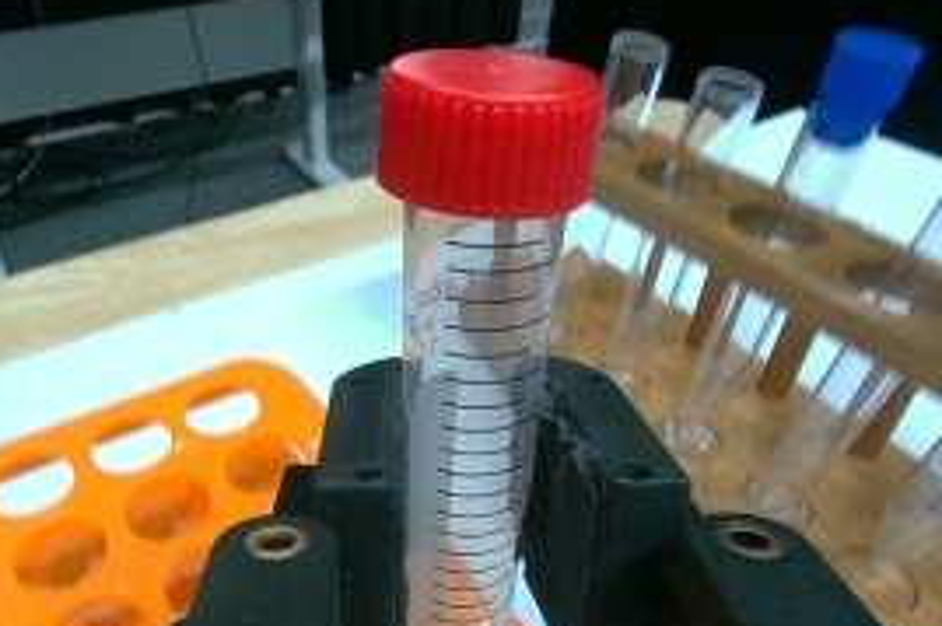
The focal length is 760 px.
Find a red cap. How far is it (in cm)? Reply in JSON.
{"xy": [492, 110], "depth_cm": 5.5}
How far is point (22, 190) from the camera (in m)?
1.725
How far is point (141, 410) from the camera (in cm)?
18.1
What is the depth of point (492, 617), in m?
0.090
